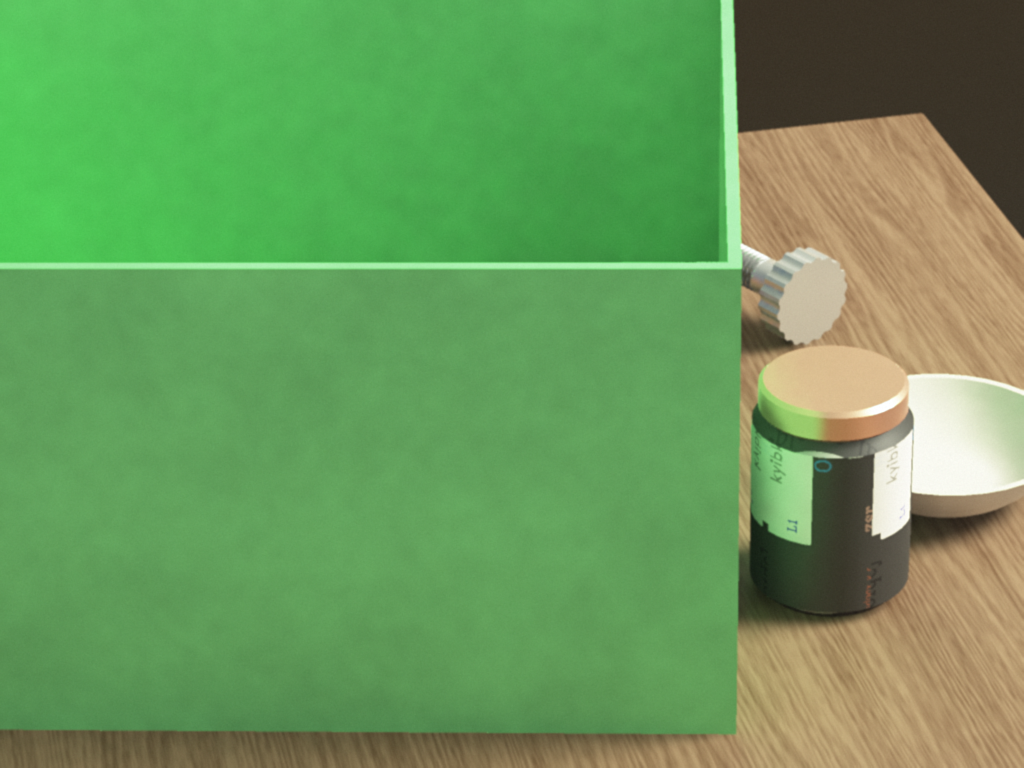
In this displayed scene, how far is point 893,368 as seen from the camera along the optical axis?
151.8cm

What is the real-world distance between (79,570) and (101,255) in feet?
0.974

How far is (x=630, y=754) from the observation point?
1.443 m

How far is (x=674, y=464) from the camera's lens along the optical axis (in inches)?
54.85

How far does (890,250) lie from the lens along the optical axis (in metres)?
1.860

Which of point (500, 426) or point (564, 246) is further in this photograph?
point (564, 246)

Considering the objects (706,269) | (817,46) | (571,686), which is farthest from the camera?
(817,46)

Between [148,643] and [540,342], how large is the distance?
8.68 inches

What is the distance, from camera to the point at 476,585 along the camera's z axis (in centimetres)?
142.5

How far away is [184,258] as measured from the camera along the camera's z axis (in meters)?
1.689

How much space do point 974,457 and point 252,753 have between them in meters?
0.406

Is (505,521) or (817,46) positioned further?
(817,46)

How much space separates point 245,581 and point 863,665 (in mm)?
277

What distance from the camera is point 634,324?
136.4 centimetres

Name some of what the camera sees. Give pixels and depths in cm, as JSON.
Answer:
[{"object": "bolt", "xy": [795, 292], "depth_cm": 174.5}]

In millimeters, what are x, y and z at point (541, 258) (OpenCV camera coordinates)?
(14, -61, 1680)

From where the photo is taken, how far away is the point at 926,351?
1.756 meters

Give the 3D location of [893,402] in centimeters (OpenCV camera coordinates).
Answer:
(16.6, 0.8, 149.3)
